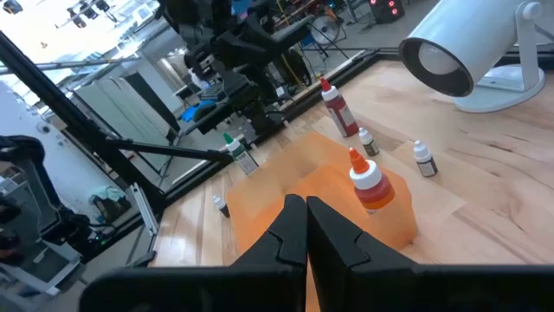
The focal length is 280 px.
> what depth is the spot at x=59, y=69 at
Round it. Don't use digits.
Three hundred ninety-one centimetres.
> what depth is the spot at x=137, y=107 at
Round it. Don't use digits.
Four hundred thirty-nine centimetres.
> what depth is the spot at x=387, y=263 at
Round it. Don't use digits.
Six centimetres.
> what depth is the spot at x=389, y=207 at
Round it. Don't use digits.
Twenty-six centimetres.
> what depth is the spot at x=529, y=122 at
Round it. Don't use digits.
Thirty-three centimetres.
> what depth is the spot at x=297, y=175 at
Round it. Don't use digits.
Fifty-one centimetres.
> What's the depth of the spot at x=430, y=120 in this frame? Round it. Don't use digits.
Forty-three centimetres.
